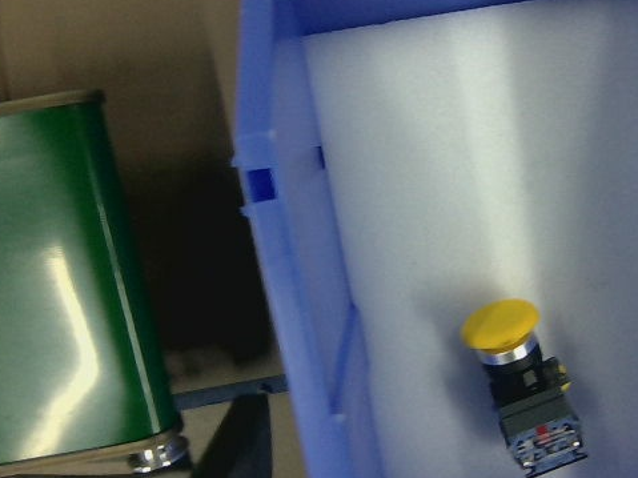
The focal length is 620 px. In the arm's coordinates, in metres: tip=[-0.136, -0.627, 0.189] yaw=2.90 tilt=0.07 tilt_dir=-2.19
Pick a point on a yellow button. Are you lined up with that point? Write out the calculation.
Yellow button: at (500, 325)
Spot straight below the gripper: (426, 284)
Error right in the picture ~ 0.033 m
Error up in the picture ~ -0.014 m
Picture right, in the arm's axes = (cos(yaw), sin(yaw)) = (cos(2.90), sin(2.90)) = (-0.971, 0.239)
Picture up, in the arm's axes = (-sin(yaw), cos(yaw)) = (-0.239, -0.971)
Move = error right * picture right + error up * picture up = 0.033 * (-0.971, 0.239) + (-0.014) * (-0.239, -0.971) = (-0.029, 0.021) m
Target = tip + move = (-0.136, -0.627) + (-0.029, 0.021) = (-0.165, -0.606) m
Length of the move = sqrt((-0.029)**2 + 0.021**2) = 0.036 m
Lined up (within 0.02 m)? 0.036 >= 0.02, so no
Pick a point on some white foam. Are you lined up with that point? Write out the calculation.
White foam: at (502, 149)
Spot straight below the gripper: (426, 284)
Error right in the picture ~ 0.039 m
Error up in the picture ~ 0.066 m
Picture right, in the arm's axes = (cos(yaw), sin(yaw)) = (cos(2.90), sin(2.90)) = (-0.971, 0.239)
Picture up, in the arm's axes = (-sin(yaw), cos(yaw)) = (-0.239, -0.971)
Move = error right * picture right + error up * picture up = 0.039 * (-0.971, 0.239) + 0.066 * (-0.239, -0.971) = (-0.054, -0.055) m
Target = tip + move = (-0.136, -0.627) + (-0.054, -0.055) = (-0.190, -0.682) m
Length of the move = sqrt((-0.054)**2 + (-0.055)**2) = 0.077 m
Lined up (within 0.02 m)? 0.077 >= 0.02, so no
